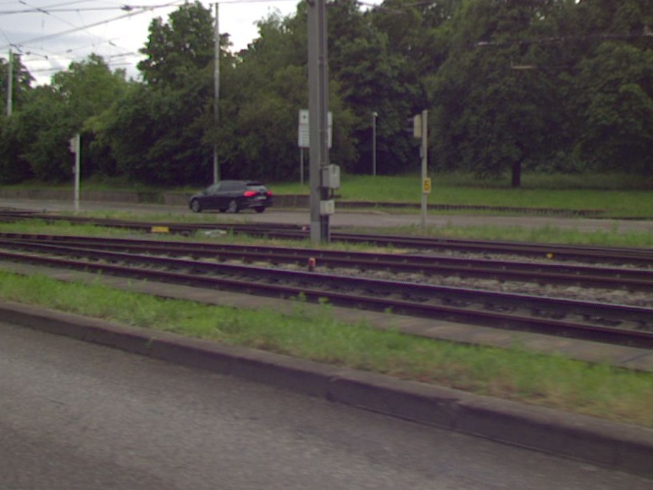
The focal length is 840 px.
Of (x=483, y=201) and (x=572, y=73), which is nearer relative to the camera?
(x=483, y=201)

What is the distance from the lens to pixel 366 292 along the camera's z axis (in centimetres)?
1163

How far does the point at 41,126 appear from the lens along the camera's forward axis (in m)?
57.3

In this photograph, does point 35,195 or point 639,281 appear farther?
point 35,195

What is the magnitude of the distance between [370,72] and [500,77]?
16206mm

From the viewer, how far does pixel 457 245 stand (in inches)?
722

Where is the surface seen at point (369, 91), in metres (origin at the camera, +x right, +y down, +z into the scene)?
(2.75, -9.50, 52.94)

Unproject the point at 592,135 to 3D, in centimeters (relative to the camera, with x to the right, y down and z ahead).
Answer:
(1250, -499, 3884)

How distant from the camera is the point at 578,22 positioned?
133ft

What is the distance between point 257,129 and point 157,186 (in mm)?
9908

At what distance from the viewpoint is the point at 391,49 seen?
58.9 m

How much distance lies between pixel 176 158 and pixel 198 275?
117 ft

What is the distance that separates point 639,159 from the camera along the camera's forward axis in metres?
39.3

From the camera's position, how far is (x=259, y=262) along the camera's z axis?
1544cm

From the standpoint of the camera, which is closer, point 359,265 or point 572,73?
point 359,265

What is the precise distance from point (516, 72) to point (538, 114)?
91.1 inches

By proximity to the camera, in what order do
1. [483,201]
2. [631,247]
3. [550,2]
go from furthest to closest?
[550,2] > [483,201] > [631,247]

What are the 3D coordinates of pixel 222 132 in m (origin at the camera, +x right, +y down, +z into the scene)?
(-5.54, -5.88, 45.05)

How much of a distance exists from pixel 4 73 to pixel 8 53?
12777 millimetres

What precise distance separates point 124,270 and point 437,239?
10.3 m

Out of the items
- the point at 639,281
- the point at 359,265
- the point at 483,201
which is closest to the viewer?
the point at 639,281

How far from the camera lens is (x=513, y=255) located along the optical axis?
16.8m

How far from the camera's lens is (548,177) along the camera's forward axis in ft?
176
